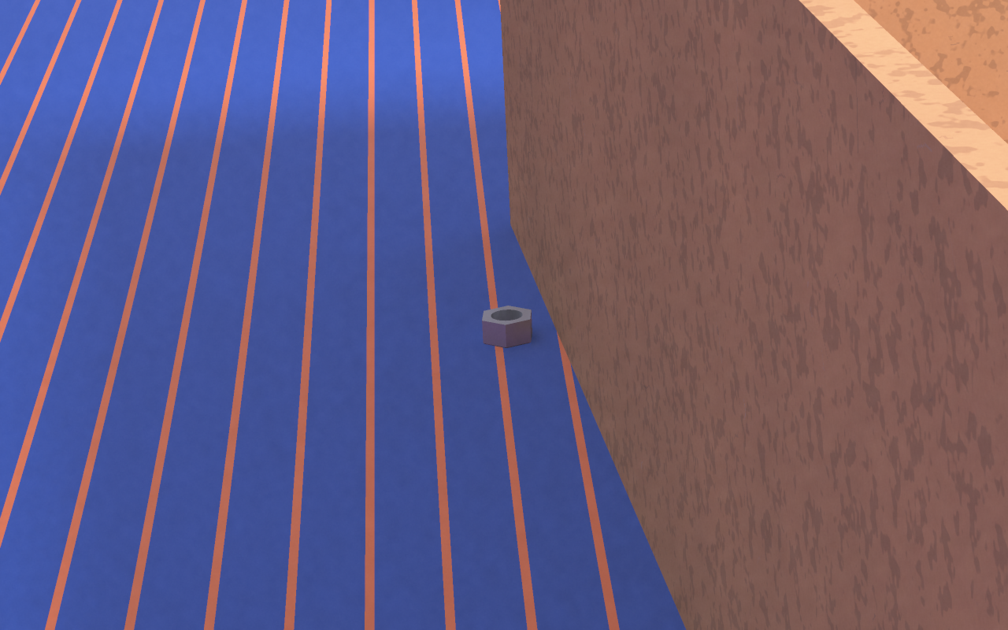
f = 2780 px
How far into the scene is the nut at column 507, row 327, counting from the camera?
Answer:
55.1 centimeters.
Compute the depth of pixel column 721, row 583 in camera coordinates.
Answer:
About 39.9 centimeters.
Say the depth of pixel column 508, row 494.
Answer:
Somewhere near 48.6 centimeters.
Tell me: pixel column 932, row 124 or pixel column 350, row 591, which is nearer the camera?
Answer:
Pixel column 932, row 124 is the nearer one.
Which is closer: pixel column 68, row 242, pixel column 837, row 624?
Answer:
That's pixel column 837, row 624.
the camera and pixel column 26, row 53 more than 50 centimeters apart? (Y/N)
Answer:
Y
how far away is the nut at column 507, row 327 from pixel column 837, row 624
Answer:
They're about 23.1 centimeters apart.
